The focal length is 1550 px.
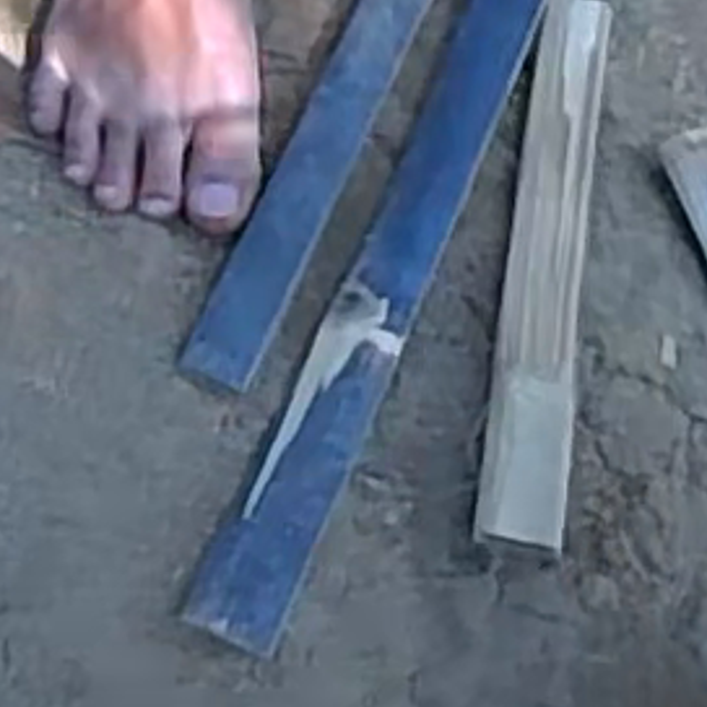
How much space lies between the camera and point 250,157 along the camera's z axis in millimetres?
685

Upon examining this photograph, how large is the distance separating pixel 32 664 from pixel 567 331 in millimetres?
253

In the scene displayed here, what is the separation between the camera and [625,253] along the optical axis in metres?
0.681

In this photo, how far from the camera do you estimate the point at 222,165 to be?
677 millimetres

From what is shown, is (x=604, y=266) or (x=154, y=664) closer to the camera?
(x=154, y=664)

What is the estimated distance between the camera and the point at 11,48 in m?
0.727

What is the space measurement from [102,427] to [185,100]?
152 mm

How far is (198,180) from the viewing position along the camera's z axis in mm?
676

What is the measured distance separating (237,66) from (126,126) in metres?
0.056

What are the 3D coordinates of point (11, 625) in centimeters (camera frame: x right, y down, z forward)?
(-13.0, 10.4, 59.3)

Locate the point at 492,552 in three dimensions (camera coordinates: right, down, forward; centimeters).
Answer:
(5.5, 7.8, 61.1)

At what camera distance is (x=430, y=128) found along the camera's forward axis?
2.290 feet

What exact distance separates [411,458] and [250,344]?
8.2 centimetres

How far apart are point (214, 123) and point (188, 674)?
0.241 metres

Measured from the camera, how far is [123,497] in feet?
2.022

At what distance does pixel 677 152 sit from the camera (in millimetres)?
692

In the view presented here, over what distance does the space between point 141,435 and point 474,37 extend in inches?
9.94

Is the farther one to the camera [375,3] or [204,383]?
[375,3]

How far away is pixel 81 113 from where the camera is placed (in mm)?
689

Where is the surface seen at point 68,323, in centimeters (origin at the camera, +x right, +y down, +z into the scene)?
(-11.9, -1.3, 64.9)
